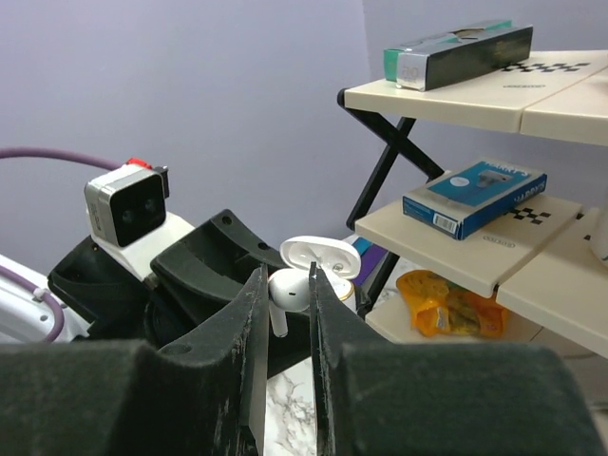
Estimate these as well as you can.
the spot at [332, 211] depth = 97.4 cm
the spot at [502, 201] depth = 53.1 cm
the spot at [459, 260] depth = 47.2 cm
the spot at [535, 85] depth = 37.8 cm
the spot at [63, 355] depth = 3.4 cm
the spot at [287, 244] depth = 23.1 cm
